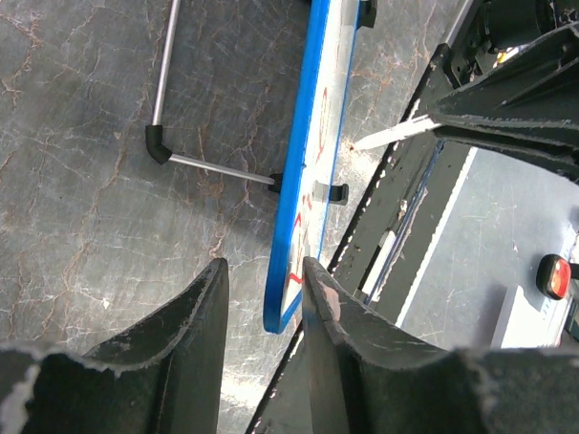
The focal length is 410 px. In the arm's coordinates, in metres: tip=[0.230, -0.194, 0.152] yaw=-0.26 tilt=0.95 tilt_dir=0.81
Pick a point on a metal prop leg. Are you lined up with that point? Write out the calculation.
Metal prop leg: at (160, 152)
Where the gripper would land, going straight down: (142, 229)
Error right in the picture ≈ 0.013 m
Error up in the picture ≈ 0.050 m
Picture right, in the arm's axes = (cos(yaw), sin(yaw)) = (cos(-0.26), sin(-0.26)) = (0.966, -0.257)
Picture up, in the arm's axes = (-sin(yaw), cos(yaw)) = (0.257, 0.966)
Move = error right * picture right + error up * picture up = 0.013 * (0.966, -0.257) + 0.050 * (0.257, 0.966) = (0.025, 0.045) m
Goal = tip + move = (0.230, -0.194) + (0.025, 0.045) = (0.255, -0.149) m
Distance to move = sqrt(0.025^2 + 0.045^2) = 0.051 m
Lined up (within 0.02 m)? 0.051 >= 0.02, so no
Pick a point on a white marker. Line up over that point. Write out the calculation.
White marker: at (421, 123)
Where the gripper would land, going straight down: (142, 229)
Error right in the picture ≈ 0.139 m
Error up in the picture ≈ 0.064 m
Picture right, in the arm's axes = (cos(yaw), sin(yaw)) = (cos(-0.26), sin(-0.26)) = (0.966, -0.257)
Picture up, in the arm's axes = (-sin(yaw), cos(yaw)) = (0.257, 0.966)
Move = error right * picture right + error up * picture up = 0.139 * (0.966, -0.257) + 0.064 * (0.257, 0.966) = (0.151, 0.026) m
Goal = tip + move = (0.230, -0.194) + (0.151, 0.026) = (0.381, -0.168) m
Distance to move = sqrt(0.151^2 + 0.026^2) = 0.153 m
Already lined up (within 0.02 m)? 0.153 >= 0.02, so no
